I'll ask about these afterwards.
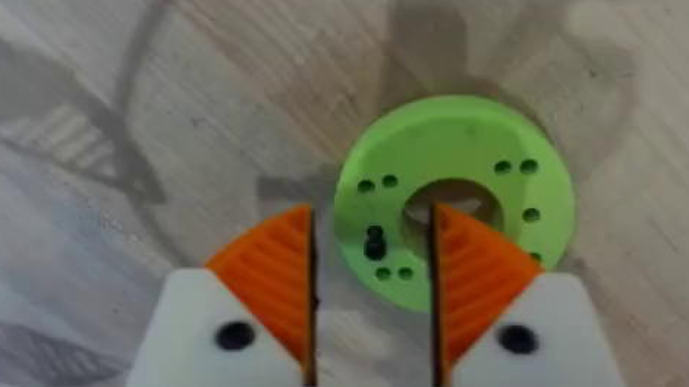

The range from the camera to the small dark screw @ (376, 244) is 19.5 centimeters.
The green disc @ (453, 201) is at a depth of 20.0 centimeters.
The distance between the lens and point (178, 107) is 21.0 centimeters.
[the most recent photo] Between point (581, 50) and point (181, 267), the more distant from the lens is point (181, 267).
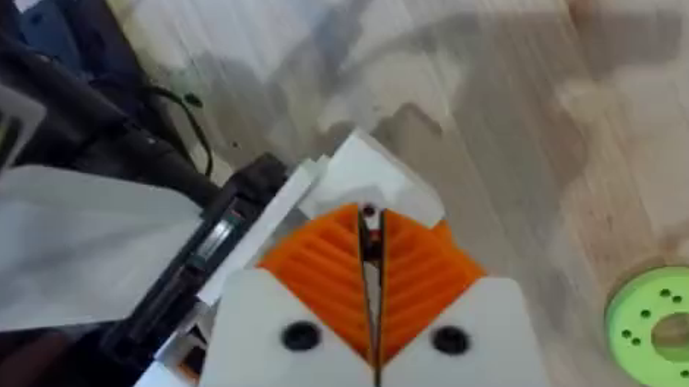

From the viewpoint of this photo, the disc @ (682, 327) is 36.7 centimeters away.
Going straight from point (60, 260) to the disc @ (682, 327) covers 38.6 centimeters.
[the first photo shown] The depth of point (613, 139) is 19.5 centimeters.
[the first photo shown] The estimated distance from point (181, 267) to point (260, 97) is 9.1 centimeters.
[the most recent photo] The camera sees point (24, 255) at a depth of 16.8 centimeters.
